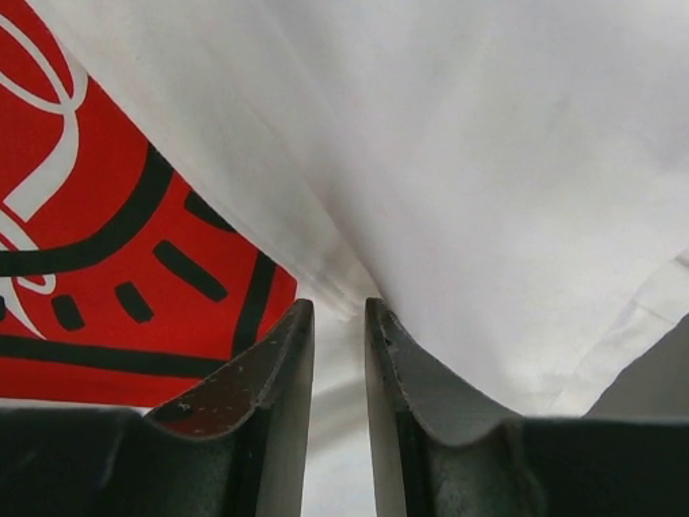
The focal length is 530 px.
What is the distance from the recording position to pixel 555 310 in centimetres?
19.5

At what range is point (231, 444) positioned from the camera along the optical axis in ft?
0.16

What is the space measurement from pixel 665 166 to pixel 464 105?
0.08 m

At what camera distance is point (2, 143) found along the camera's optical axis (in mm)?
124

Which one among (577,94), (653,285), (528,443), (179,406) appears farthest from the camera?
(653,285)

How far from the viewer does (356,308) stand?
0.17 meters

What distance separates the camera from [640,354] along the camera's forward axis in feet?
0.75

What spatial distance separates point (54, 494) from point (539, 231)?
170 mm

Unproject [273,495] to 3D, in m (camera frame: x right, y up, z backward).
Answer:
(-0.010, -0.032, -0.073)

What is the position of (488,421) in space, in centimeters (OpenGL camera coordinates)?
(1.9, -2.2, -7.1)

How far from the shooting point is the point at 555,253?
0.603ft

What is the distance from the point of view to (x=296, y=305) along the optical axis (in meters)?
0.14

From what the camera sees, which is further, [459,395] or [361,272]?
[361,272]

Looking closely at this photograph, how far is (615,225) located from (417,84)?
9.5 centimetres

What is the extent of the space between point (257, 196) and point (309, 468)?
0.358 feet

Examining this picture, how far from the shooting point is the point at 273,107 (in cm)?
13.6

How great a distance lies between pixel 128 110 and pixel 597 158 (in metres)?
0.14

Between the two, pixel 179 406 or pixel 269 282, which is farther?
pixel 269 282

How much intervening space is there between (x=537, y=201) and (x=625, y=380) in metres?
0.12

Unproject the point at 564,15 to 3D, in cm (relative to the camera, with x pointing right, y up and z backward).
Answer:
(6.2, 6.9, -14.6)

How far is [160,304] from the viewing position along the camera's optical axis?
153 mm

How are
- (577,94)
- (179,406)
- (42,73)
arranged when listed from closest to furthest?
(179,406) < (42,73) < (577,94)

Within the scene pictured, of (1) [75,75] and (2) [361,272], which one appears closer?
(1) [75,75]
